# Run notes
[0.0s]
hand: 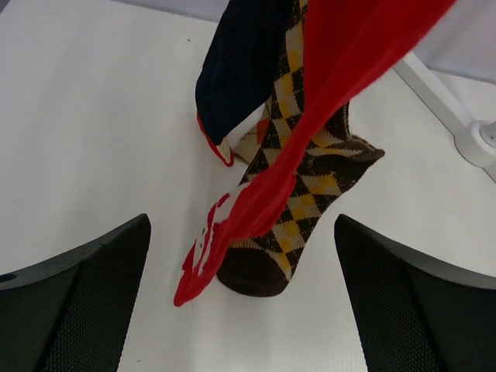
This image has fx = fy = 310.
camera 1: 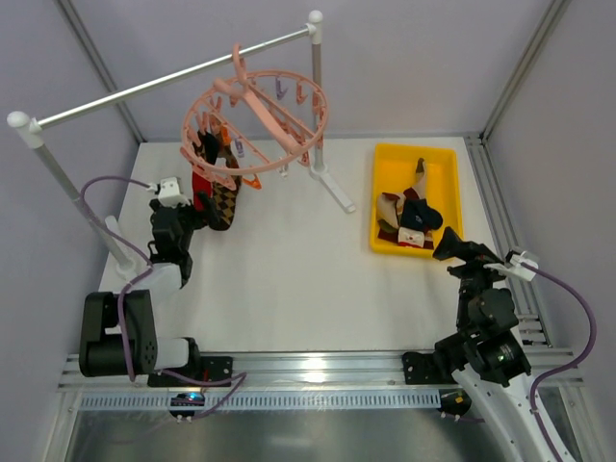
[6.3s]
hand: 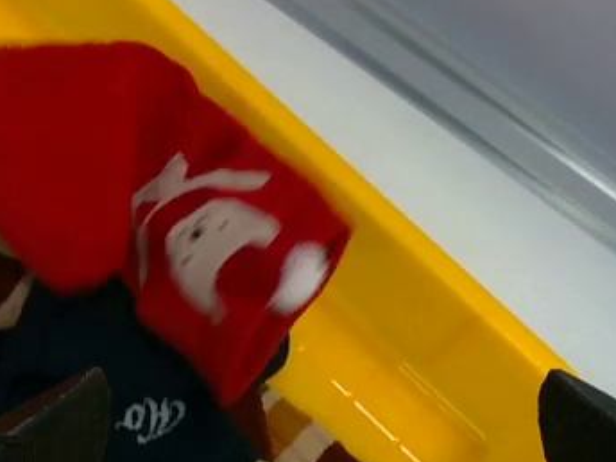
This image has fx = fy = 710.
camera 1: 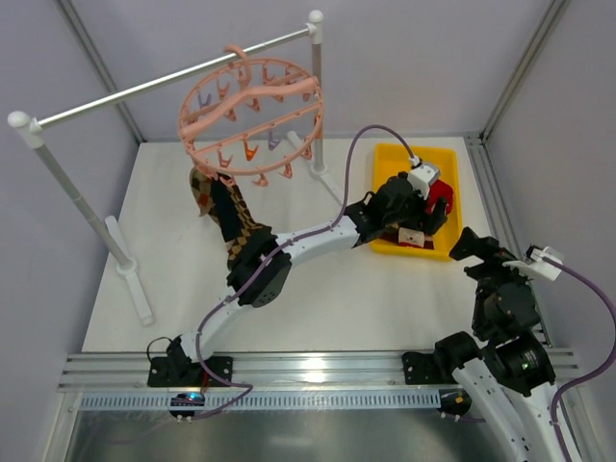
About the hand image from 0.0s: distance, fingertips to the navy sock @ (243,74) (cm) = 11.1
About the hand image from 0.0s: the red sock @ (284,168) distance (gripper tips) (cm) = 4.9
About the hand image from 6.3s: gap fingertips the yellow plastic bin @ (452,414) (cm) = 16.3
